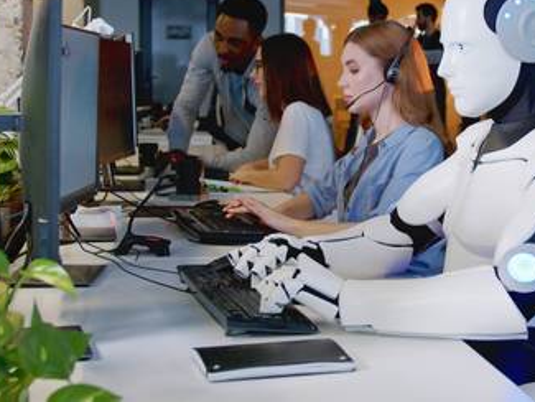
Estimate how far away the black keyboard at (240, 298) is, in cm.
176.0
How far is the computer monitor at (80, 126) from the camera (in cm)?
210.2
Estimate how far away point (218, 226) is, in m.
2.717
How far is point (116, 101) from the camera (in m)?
3.047
